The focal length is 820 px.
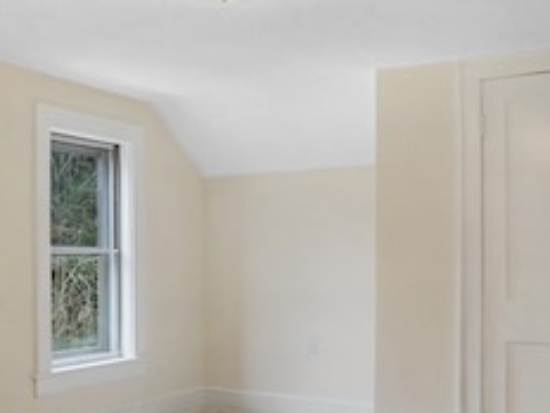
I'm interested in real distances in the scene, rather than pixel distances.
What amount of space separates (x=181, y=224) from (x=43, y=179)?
1.44 metres

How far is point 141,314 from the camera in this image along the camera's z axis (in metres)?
5.37

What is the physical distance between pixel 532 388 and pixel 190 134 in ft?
9.19

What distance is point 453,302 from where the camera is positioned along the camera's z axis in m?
4.40

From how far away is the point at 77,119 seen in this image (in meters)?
4.90

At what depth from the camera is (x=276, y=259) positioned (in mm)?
5839

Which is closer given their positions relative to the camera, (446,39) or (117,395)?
(446,39)

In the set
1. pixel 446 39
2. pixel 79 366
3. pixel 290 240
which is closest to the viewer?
pixel 446 39

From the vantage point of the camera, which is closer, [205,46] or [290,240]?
[205,46]

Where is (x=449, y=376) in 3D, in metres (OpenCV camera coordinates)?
(0.91, 0.90, 4.39)

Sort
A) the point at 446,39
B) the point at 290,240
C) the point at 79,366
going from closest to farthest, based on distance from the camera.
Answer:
the point at 446,39
the point at 79,366
the point at 290,240

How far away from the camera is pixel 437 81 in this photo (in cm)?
451

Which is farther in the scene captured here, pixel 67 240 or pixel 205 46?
pixel 67 240

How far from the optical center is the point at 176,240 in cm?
581

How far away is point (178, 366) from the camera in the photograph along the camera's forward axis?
577cm

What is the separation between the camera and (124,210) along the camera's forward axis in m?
5.36

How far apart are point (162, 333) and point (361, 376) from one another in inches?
54.4

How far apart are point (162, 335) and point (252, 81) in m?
1.91

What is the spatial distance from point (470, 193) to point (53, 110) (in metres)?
2.39

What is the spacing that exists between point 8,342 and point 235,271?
2.04m

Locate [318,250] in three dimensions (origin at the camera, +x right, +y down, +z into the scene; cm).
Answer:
(29, 31, 570)

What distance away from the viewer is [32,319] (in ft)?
14.7

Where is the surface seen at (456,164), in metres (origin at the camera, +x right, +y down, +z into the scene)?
(0.94, -0.21, 4.43)
